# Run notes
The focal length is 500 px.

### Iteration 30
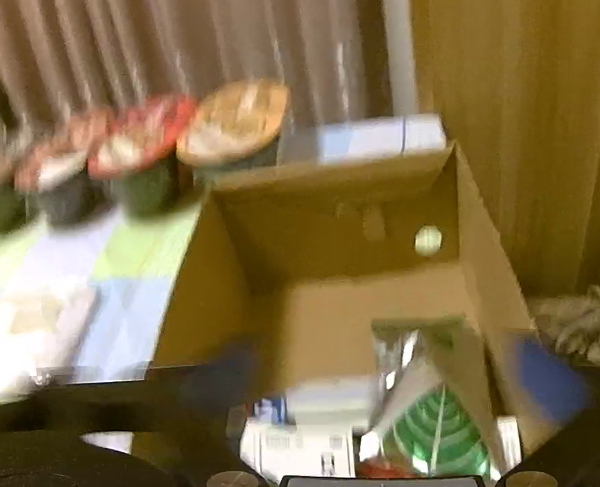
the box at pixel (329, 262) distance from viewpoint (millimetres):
477
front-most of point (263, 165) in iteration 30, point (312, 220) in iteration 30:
point (312, 220) in iteration 30

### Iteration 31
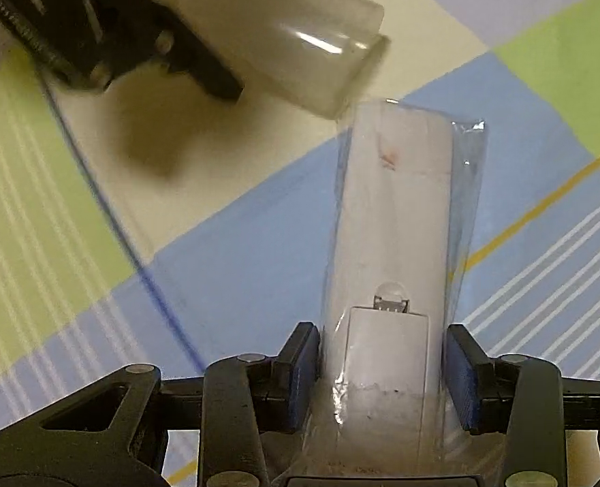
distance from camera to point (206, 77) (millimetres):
185
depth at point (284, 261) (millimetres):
181

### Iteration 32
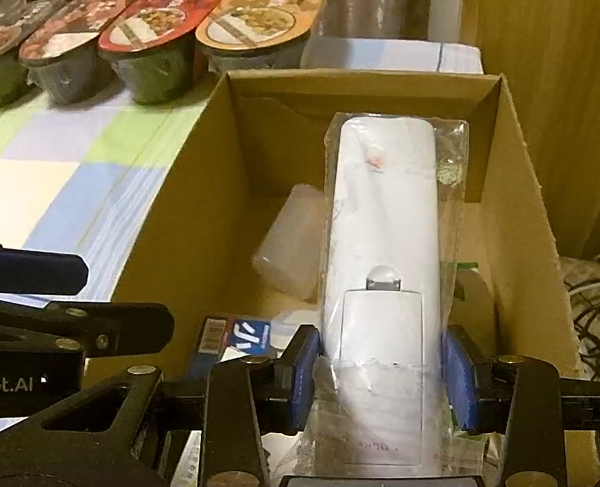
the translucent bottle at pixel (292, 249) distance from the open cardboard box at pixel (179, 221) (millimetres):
97
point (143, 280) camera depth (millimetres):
267
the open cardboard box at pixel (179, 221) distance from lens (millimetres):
312
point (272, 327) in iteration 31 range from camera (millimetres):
174
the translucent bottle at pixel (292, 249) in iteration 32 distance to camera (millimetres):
378
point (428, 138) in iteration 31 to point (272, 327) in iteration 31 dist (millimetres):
84
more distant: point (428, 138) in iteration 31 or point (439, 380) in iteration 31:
point (428, 138) in iteration 31
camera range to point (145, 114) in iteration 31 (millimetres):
203
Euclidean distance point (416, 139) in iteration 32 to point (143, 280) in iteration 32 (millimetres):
165
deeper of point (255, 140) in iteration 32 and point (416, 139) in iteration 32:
point (255, 140) in iteration 32
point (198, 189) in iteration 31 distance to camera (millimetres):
191
